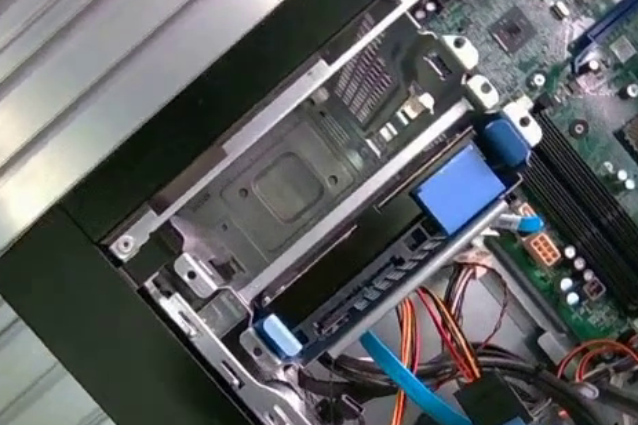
1. Need to know how long the blue latch is before moving on.
0.019 m.
2. Is it the blue latch or the drive cage that's farther from the camera?
The drive cage.
3. If I'm looking through this camera, how far away is the disk?
0.205 m.
